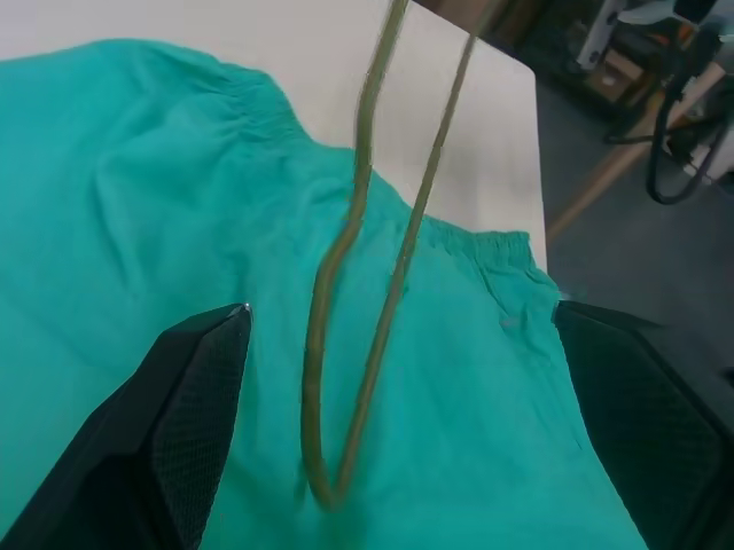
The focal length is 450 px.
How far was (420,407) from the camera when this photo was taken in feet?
0.648

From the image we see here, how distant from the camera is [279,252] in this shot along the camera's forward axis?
0.208 m

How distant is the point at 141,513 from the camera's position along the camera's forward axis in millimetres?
60

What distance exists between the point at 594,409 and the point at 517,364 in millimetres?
151

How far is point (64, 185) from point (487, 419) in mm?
209

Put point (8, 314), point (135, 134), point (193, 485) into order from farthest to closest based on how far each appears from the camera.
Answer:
point (135, 134)
point (8, 314)
point (193, 485)

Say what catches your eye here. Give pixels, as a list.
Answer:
- hanger [315,345]

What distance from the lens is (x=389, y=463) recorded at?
7.02 inches

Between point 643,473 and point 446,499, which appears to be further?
point 446,499

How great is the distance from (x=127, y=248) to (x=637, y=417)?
17.9 cm

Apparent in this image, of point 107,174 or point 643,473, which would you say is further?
point 107,174

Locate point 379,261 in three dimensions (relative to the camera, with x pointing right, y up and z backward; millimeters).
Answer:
(6, 9, -235)

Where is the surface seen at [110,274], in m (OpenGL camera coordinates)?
(-0.099, 0.002, -0.171)

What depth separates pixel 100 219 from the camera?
18.1cm

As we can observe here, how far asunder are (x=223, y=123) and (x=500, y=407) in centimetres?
20.6

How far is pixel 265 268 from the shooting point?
0.200m

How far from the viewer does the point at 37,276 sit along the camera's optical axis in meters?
0.161

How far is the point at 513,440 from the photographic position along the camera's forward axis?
0.667 ft
